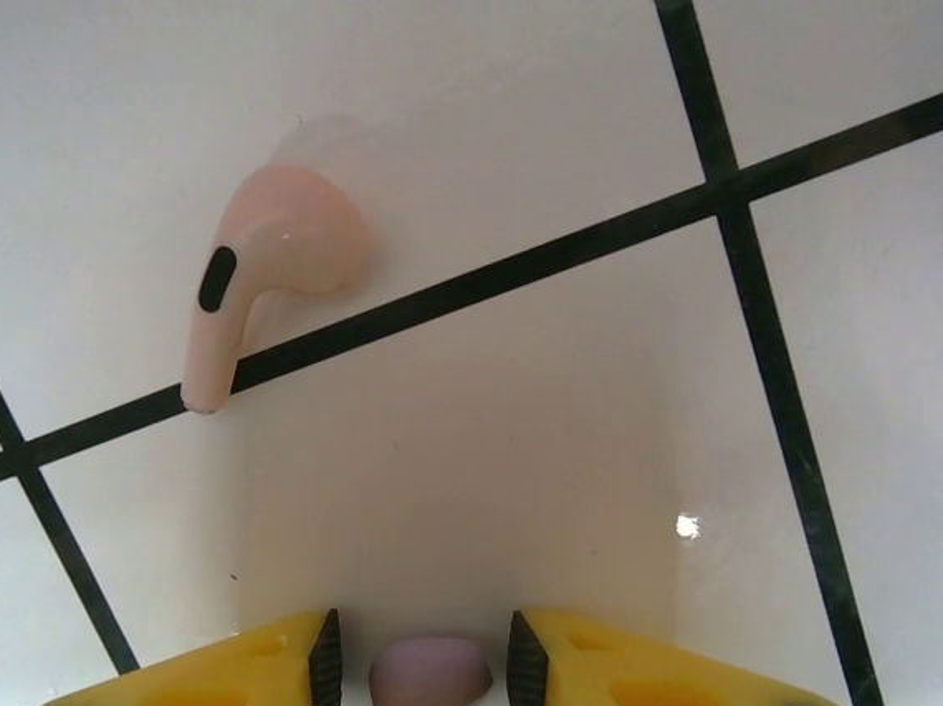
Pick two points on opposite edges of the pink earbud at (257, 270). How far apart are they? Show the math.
Physical span ≈ 2.5 cm
Edges: (188, 334), (344, 193)
Apparent span = √((344 - 188)² + (334 - 193)²) = 210 px
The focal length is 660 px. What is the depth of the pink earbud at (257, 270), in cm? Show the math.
Distance from the camera = focal length × physical span / apparent span = 660 × 2.5 / 210 = 7.9 cm
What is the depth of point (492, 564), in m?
0.090
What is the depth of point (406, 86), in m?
0.077
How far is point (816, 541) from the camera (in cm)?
8.5
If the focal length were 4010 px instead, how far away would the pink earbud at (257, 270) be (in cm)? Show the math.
Distance from the camera = focal length × physical span / apparent span = 4010 × 2.5 / 210 = 47.7 cm
